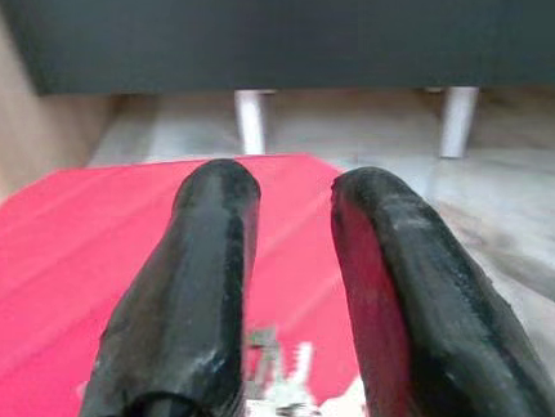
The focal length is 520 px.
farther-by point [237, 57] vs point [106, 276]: 52.3cm
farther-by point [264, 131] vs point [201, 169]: 97.8cm
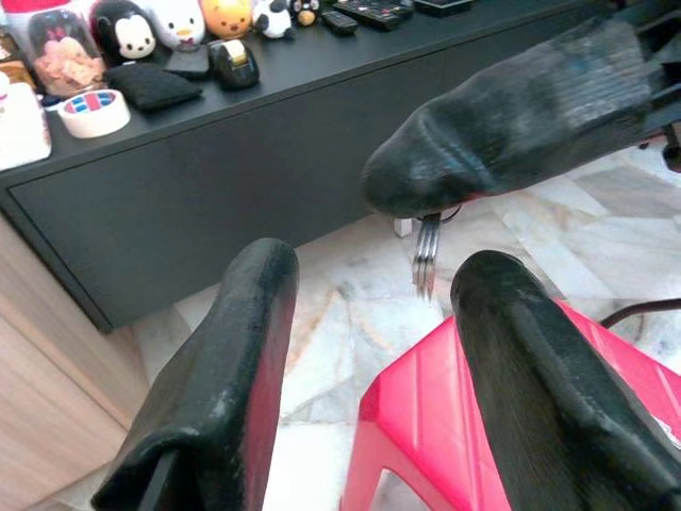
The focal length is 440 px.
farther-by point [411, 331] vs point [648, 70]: 92.5cm
